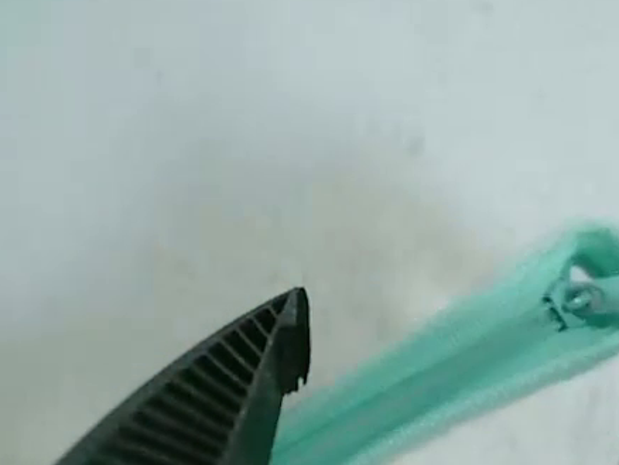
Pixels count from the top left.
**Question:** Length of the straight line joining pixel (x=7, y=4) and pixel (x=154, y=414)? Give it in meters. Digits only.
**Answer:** 0.45

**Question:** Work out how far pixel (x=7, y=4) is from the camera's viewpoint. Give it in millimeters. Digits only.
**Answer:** 459

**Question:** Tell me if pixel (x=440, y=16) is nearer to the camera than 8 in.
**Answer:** No

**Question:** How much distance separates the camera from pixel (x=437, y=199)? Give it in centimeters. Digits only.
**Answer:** 34

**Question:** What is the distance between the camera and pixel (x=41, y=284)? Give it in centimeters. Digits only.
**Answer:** 40

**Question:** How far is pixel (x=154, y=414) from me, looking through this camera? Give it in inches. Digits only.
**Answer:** 4

